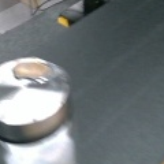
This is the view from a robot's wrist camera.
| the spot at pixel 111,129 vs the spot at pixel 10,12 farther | The spot at pixel 10,12 |
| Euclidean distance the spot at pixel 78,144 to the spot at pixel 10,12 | 2030 millimetres |
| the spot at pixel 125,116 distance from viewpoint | 362 millimetres |
